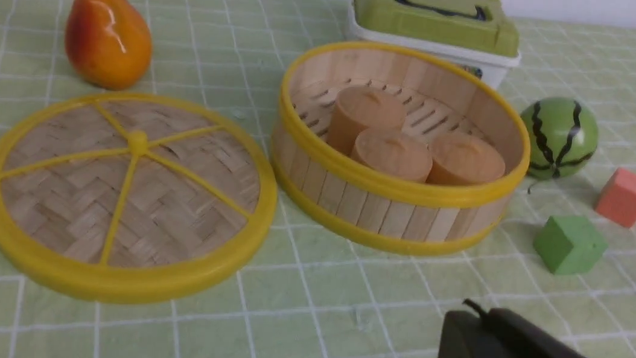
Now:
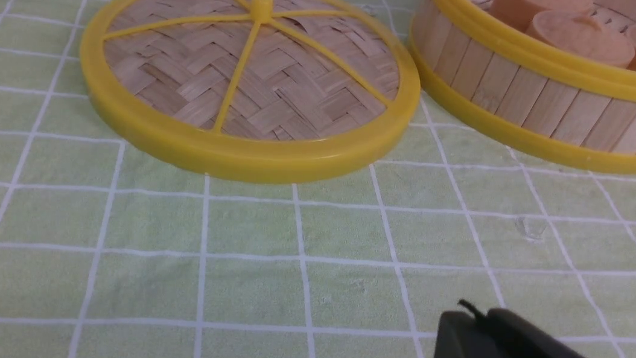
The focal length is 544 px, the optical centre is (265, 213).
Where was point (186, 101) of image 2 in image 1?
[75, 238]
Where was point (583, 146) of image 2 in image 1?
[402, 239]
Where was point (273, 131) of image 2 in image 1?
[151, 258]
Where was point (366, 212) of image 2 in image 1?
[232, 319]
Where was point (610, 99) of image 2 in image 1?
[415, 206]
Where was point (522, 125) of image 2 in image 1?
[356, 225]
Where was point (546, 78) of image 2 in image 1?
[367, 192]
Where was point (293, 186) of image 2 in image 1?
[172, 302]
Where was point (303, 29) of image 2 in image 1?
[175, 155]
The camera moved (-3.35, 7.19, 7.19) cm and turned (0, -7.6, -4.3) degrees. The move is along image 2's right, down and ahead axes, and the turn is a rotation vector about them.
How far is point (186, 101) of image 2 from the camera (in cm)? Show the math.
Match in image 1: (75, 238)
Lens distortion: small
Corrected for the turn = (75, 238) rotated by (0, 7.6, 4.3) degrees = (151, 226)
Disparity in y = 226 - 101 = 125 px
Pixels from centre = 226 - 213 = 13 px
Depth = (focal length × move down - pixels from centre × move ahead) / disparity = (544 × 7.19 - 13 × 7.19) / 125 = (3911.36 - 93.47) / 125 = 3817.89 / 125 = 30.5 cm
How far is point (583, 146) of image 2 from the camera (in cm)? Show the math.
Match in image 1: (402, 239)
Lens distortion: small
Corrected for the turn = (402, 239) rotated by (0, 7.6, 4.3) degrees = (479, 254)
Disparity in y = 254 - 146 = 108 px
Pixels from centre = 254 - 213 = 41 px
Depth = (focal length × move down - pixels from centre × move ahead) / disparity = (544 × 7.19 - 41 × 7.19) / 108 = (3911.36 - 294.79) / 108 = 3616.57 / 108 = 33.5 cm
